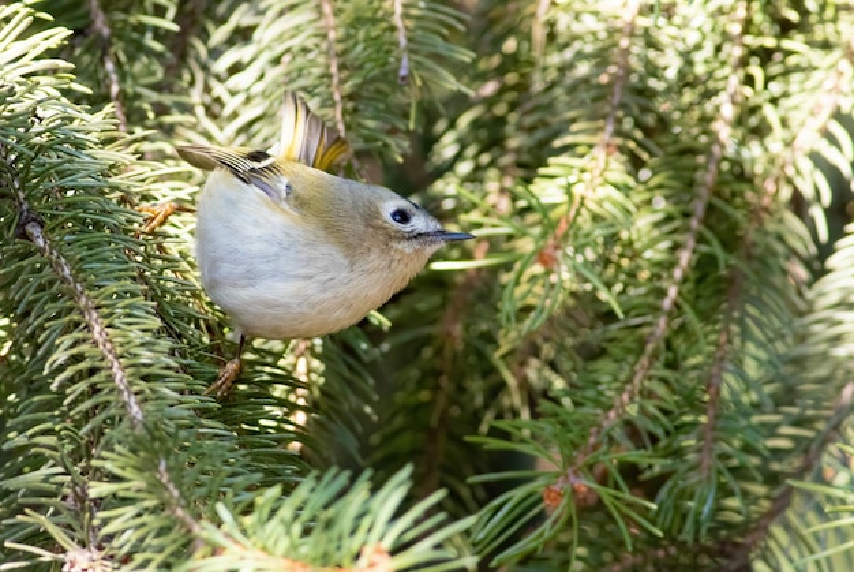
Input: What distance separates the small bird at (303, 235) from point (194, 4) (cm)?
Output: 6.9cm.
Input: What distance separates point (27, 193) from point (411, 11) (cm)?
Output: 10.6cm.
Input: How far does the small bird at (303, 235) lie from the point of view of this shot (cm)?
Output: 37.2cm.
